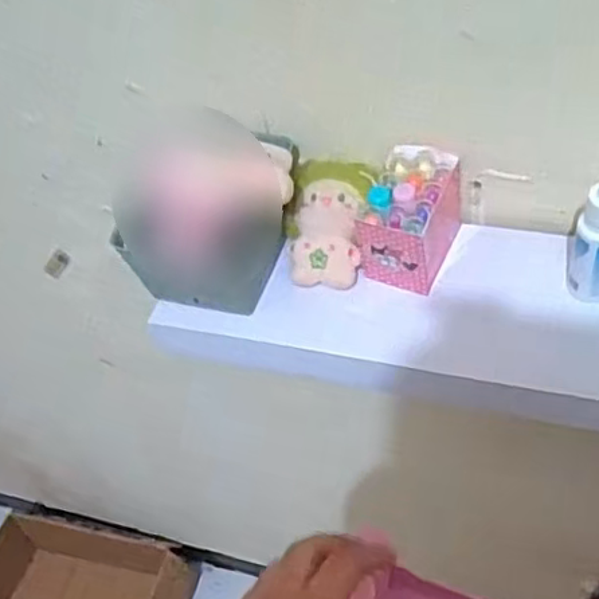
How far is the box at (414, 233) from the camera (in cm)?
61.2
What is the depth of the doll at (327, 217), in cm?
62.8
